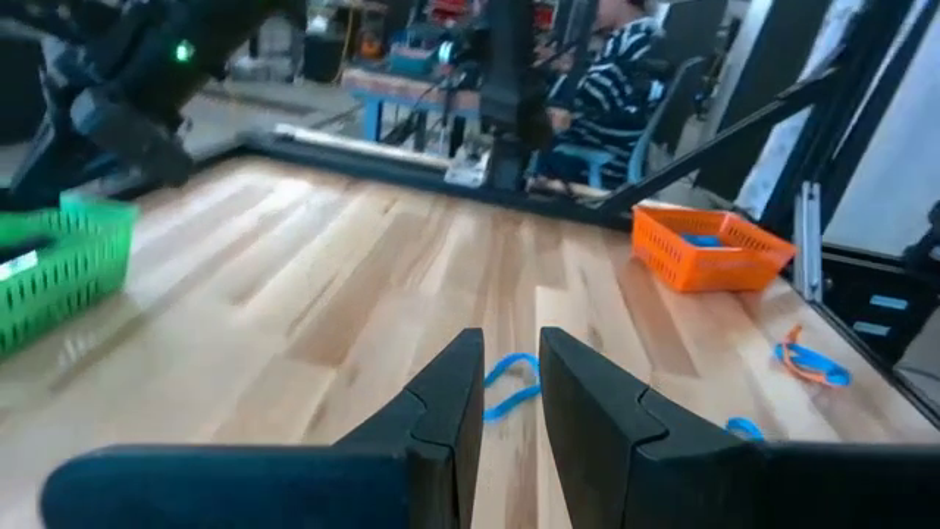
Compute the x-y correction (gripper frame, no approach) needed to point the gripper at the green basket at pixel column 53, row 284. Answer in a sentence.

It's 10.4in left and 2.0in down.

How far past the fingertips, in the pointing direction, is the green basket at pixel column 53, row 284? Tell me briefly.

Approximately 6.5in.

